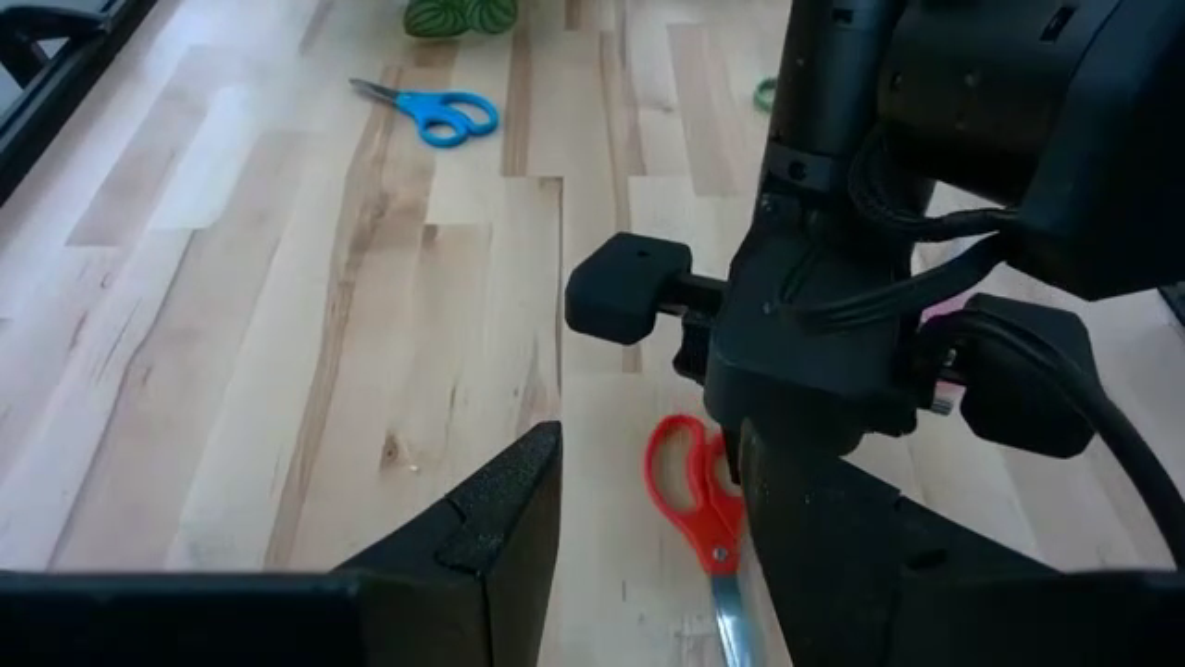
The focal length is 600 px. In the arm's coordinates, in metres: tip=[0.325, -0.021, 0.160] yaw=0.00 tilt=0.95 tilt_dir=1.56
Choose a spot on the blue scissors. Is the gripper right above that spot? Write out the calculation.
Blue scissors: at (430, 108)
Where the gripper would land: (616, 617)
Gap right in the image: about -0.132 m
Gap up in the image: about 0.340 m
Image right, in the arm's axes = (cos(yaw), sin(yaw)) = (cos(0.00), sin(0.00)) = (1.000, 0.000)
Image up, in the arm's axes = (-sin(yaw), cos(yaw)) = (0.000, 1.000)
Move = gap right * image right + gap up * image up = -0.132 * (1.000, 0.000) + 0.340 * (0.000, 1.000) = (-0.132, 0.340) m
Goal = tip + move = (0.325, -0.021) + (-0.132, 0.340) = (0.193, 0.319) m
Distance to move = sqrt((-0.132)^2 + 0.340^2) = 0.365 m
Lined up (within 0.02 m)? 0.365 >= 0.02, so no
